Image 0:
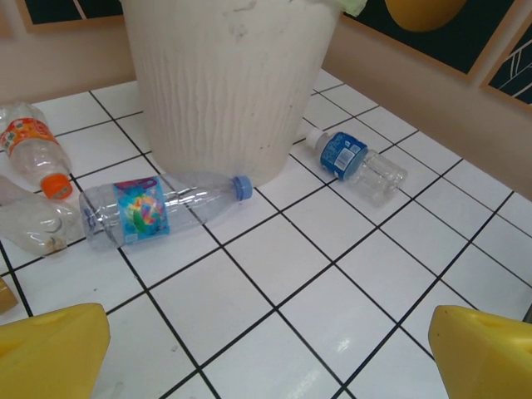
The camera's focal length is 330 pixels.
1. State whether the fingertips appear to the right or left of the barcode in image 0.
left
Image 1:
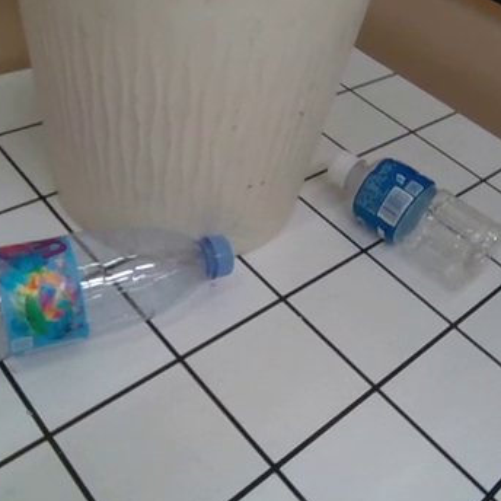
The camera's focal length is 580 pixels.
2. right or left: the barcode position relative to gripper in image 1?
right
